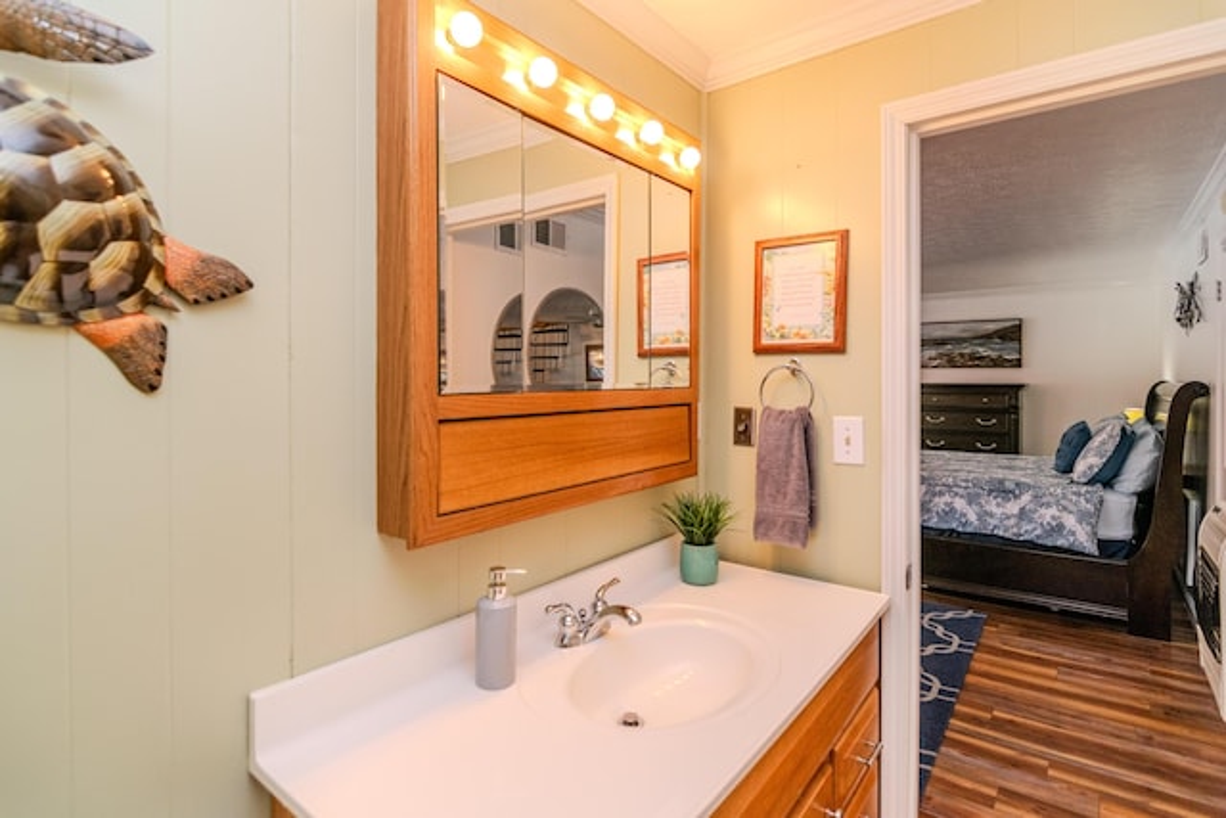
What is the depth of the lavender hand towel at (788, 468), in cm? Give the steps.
Edges: (788, 408), (784, 545)
Actual size ≈ 35.6 cm
Size in the image = √((788 - 784)² + (545 - 408)²) = 137 px
Focal length ≈ 640 px
Distance = focal length · actual size / size in the image = 640 · 35.6 / 137 = 166.3 cm
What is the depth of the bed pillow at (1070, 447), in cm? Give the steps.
Edges: (1086, 421), (1056, 472)
Actual size ≈ 38.6 cm
Size in the image = √((1086 - 1056)² + (472 - 421)²) = 59 px
Distance = focal length · actual size / size in the image = 640 · 38.6 / 59 = 418.7 cm
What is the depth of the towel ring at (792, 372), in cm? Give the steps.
Edges: (758, 388), (815, 388)
Actual size ≈ 15.2 cm
Size in the image = 815 - 758 = 57 px
Distance = focal length · actual size / size in the image = 640 · 15.2 / 57 = 170.7 cm
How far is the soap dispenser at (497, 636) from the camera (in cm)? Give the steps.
Edges: (502, 565), (490, 690)
Actual size ≈ 21.5 cm
Size in the image = √((502 - 490)² + (690 - 565)²) = 126 px
Distance = focal length · actual size / size in the image = 640 · 21.5 / 126 = 109.2 cm
